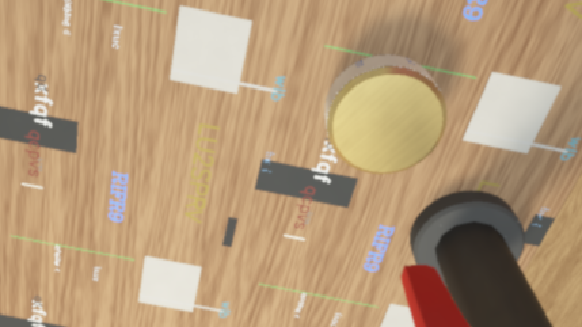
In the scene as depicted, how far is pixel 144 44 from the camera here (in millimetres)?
420

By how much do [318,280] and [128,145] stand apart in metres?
0.212

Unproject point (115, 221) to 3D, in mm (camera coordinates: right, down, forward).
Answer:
(-156, 52, 497)

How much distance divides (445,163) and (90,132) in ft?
0.948

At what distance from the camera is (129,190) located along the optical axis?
48.2 centimetres

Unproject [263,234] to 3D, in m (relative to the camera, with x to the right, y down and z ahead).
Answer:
(-0.024, 0.062, 0.505)

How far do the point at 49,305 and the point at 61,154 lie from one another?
6.94 inches

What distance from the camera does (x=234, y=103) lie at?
0.444 m

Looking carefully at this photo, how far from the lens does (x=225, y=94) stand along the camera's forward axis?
0.440 m

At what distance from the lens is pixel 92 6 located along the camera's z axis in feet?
1.330

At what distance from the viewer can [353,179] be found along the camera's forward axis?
479 mm

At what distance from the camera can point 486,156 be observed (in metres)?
0.470

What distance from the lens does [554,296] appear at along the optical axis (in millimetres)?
1642

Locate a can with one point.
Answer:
(384, 114)
